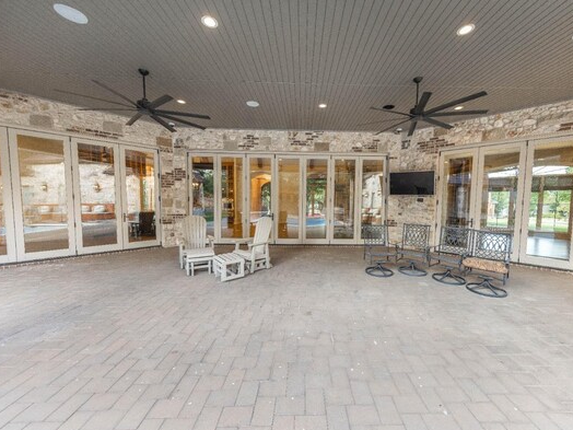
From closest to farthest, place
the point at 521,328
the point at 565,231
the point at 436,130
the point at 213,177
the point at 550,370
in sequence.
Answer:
the point at 550,370 < the point at 521,328 < the point at 565,231 < the point at 436,130 < the point at 213,177

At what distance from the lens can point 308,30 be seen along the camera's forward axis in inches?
110

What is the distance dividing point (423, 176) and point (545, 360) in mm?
4843

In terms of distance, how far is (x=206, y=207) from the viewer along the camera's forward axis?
7255 mm

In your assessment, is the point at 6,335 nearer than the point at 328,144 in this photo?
Yes

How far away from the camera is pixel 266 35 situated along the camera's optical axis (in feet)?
9.66

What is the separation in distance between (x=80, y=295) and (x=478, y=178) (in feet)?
25.4

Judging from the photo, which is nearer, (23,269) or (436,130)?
(23,269)

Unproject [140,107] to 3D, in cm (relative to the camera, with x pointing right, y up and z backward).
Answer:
(-221, 165, -391)

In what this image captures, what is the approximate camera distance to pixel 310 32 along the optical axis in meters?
2.83

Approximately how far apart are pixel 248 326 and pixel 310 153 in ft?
17.1

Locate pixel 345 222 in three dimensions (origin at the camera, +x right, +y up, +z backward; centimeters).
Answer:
(175, -22, -704)

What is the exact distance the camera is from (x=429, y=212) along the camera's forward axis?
6.22 m

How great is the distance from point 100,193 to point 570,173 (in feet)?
33.2

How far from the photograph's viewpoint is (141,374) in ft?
6.51

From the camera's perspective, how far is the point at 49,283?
410 centimetres

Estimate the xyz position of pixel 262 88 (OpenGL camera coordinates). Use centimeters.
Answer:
(-39, 225, -436)

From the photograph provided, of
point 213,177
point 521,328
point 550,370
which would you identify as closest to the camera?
point 550,370

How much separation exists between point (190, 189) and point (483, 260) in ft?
22.8

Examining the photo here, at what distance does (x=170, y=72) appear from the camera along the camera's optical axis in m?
3.94

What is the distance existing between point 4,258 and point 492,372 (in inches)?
304

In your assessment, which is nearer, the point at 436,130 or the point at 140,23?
the point at 140,23

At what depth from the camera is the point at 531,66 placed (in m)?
3.26
